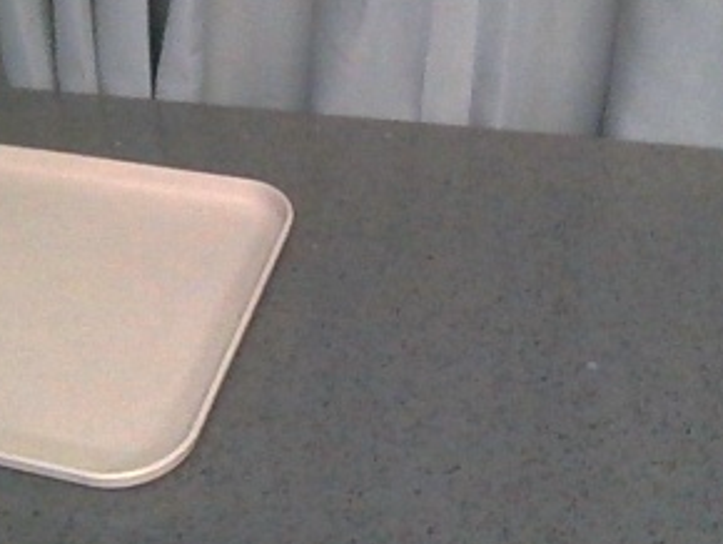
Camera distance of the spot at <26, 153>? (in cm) 60.3
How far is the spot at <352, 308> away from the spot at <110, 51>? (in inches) 11.0
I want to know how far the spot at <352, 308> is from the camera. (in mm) 506
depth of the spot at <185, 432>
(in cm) 42.7
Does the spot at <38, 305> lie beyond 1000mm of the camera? No
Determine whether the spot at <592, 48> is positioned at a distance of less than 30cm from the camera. No
